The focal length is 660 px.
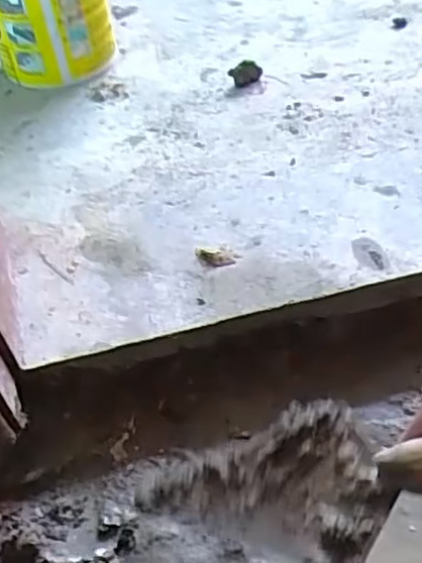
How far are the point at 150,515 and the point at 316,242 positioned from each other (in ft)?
1.043

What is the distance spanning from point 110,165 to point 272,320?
1.035 ft

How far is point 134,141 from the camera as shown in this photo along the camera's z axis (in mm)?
862

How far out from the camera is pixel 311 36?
1.016 m

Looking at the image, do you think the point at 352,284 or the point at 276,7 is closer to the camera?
the point at 352,284

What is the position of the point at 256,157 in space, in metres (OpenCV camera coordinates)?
(0.057, -0.148, 0.815)

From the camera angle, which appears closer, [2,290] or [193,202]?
[2,290]

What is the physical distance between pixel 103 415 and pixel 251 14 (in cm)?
71.0

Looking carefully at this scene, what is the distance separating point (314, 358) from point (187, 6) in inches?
28.21

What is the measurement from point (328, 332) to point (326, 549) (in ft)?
0.793

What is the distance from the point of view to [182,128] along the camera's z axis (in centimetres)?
87.5

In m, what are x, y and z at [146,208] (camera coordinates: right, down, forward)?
(-0.071, -0.081, 0.763)

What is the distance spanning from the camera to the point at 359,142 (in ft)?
2.683

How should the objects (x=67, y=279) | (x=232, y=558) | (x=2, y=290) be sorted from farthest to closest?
(x=67, y=279) > (x=2, y=290) > (x=232, y=558)

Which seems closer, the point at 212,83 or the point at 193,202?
the point at 193,202

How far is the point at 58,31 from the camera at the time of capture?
36.62 inches

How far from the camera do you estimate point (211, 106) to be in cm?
90.6

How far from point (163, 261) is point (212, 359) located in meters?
0.120

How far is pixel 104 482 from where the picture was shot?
1.988 ft

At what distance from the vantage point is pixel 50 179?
83.0cm

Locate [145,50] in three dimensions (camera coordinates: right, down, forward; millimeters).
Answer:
(-95, -343, 1036)

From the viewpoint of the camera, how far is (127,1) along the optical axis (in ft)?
3.782

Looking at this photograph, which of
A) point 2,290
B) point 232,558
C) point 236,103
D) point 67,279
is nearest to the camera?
point 232,558
